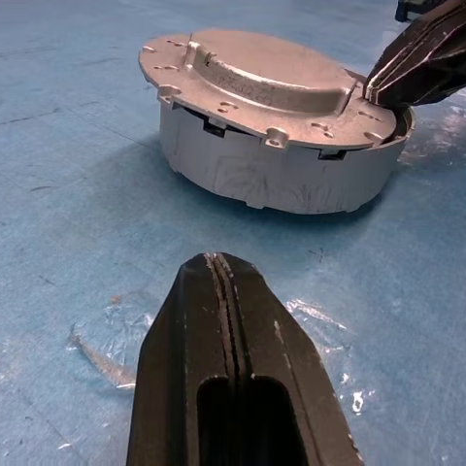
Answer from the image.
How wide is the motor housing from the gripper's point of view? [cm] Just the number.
9.3

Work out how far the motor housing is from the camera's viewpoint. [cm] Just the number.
12.6

